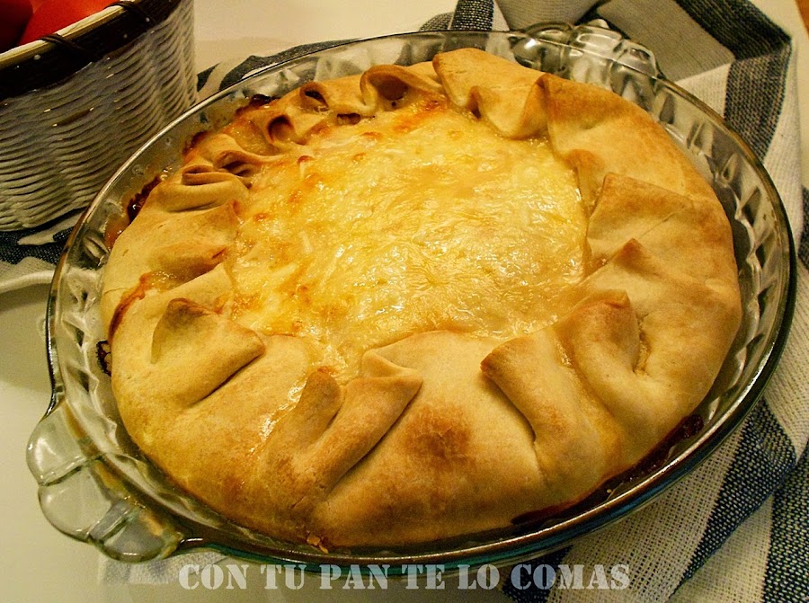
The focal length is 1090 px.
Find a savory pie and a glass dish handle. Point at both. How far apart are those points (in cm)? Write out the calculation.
Savory pie: at (416, 305), depth ≈ 39.5 cm
Glass dish handle: at (92, 493), depth ≈ 36.6 cm
Offset across the image ≈ 12.6 cm
Depth offset = 39.5 - 36.6 = 2.9 cm
Distance = √(offset across the image² + depth offset²) = √(12.6² + 2.9²) = 12.9 cm
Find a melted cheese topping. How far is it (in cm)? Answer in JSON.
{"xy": [408, 234], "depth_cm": 41.9}
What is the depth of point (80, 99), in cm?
48.0
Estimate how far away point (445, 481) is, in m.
0.350
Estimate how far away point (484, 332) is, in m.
0.391
